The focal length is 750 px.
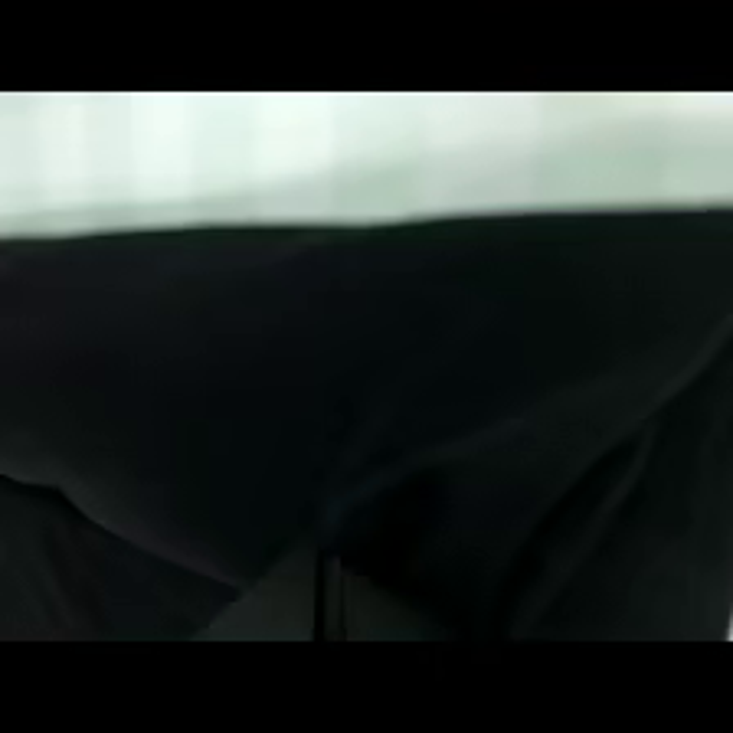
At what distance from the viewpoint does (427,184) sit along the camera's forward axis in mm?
255

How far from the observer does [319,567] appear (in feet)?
0.56

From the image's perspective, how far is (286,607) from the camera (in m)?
0.15

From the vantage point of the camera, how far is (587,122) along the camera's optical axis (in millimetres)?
219

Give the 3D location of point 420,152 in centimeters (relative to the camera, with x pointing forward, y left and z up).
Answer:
(25.5, -3.5, 8.7)

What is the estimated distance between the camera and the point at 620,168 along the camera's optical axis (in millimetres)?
216

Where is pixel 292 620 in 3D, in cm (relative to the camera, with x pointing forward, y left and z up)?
(14.4, 0.5, -4.1)

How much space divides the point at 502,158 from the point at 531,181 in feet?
0.04

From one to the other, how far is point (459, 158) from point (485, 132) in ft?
0.04

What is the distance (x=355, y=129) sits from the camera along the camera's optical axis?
26.9 centimetres

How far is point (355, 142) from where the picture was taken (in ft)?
0.89

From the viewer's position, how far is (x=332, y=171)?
0.28 meters

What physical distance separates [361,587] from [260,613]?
0.080ft

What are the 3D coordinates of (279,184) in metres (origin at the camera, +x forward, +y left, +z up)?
(0.295, 0.015, 0.088)

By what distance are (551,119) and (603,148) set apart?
19 millimetres

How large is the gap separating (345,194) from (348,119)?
0.03m

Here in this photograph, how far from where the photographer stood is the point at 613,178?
0.22 meters
